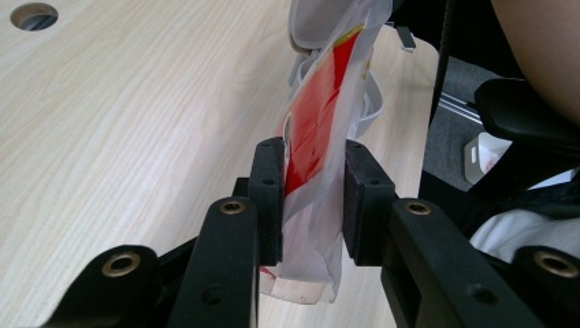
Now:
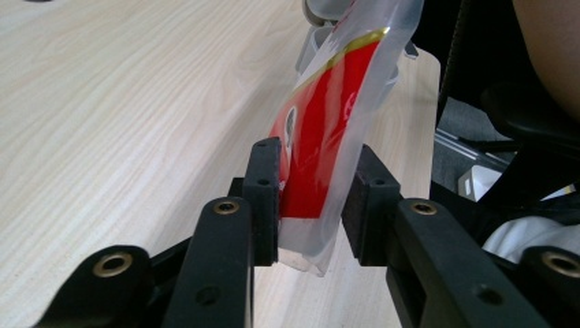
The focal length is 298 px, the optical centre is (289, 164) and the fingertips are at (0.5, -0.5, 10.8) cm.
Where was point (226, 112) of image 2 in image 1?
[224, 134]
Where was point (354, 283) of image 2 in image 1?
[349, 282]
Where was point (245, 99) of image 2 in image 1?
[242, 117]
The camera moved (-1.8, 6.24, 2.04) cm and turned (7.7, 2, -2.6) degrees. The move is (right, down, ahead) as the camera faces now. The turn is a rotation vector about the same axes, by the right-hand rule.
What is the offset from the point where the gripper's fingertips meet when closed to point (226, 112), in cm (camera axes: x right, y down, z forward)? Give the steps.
In image 1: (224, 134)
Lens distortion: small
With the camera's turn undone = (224, 134) rotated by (-7.7, -2, 2.6) degrees = (214, 171)
Disparity in y = 171 - 112 = 59 px
Pixels from centre = 171 - 164 = 7 px
Depth = (focal length * move down - pixels from centre * move ahead) / disparity = (298 * 6.24 - 7 * 2.04) / 59 = (1859.52 - 14.28) / 59 = 1845.24 / 59 = 31.3 cm
Right of the camera = (x - centre x) * depth / focal length = (226 - 289) * 31.3 / 298 = -6.6 cm
Down from the camera = (y - centre y) * depth / focal length = (112 - 164) * 31.3 / 298 = -5.5 cm
From the fingertips = (right, down, depth) - fingertips = (-6.6, -5.5, 31.3) - (0.5, -0.5, 10.8) = (-7.1, -5.0, 20.5) cm
Between the fingers? no
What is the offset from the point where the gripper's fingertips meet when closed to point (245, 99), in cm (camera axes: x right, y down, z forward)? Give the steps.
In image 1: (242, 117)
Lens distortion: small
With the camera's turn undone = (242, 117) rotated by (-7.7, -2, 2.6) degrees = (233, 155)
Disparity in y = 155 - 99 = 56 px
Pixels from centre = 155 - 164 = -9 px
Depth = (focal length * move down - pixels from centre * move ahead) / disparity = (298 * 6.24 - (-9) * 2.04) / 56 = (1859.52 - (-18.36)) / 56 = 1877.88 / 56 = 33.5 cm
Right of the camera = (x - centre x) * depth / focal length = (245 - 289) * 33.5 / 298 = -4.9 cm
Down from the camera = (y - centre y) * depth / focal length = (99 - 164) * 33.5 / 298 = -7.3 cm
From the fingertips = (right, down, depth) - fingertips = (-4.9, -7.3, 33.5) - (0.5, -0.5, 10.8) = (-5.4, -6.8, 22.7) cm
Between the fingers? no
